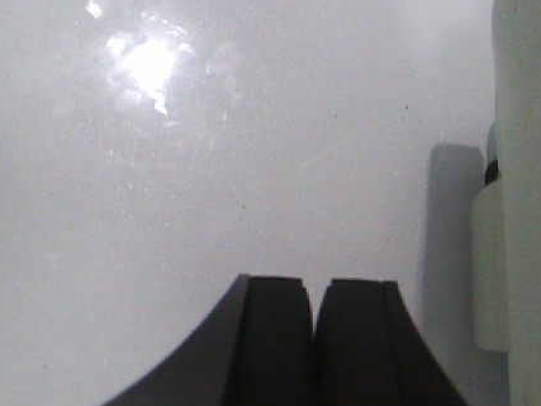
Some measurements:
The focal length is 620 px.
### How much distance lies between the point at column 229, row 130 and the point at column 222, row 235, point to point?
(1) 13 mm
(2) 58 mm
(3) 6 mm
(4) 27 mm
2

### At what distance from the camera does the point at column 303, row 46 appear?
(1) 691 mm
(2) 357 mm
2

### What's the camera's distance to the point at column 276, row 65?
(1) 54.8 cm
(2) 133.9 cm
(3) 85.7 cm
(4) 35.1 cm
4

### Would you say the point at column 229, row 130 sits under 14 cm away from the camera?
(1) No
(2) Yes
1

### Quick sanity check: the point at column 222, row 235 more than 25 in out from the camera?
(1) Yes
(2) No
2

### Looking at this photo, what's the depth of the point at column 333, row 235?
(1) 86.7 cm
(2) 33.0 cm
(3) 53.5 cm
2

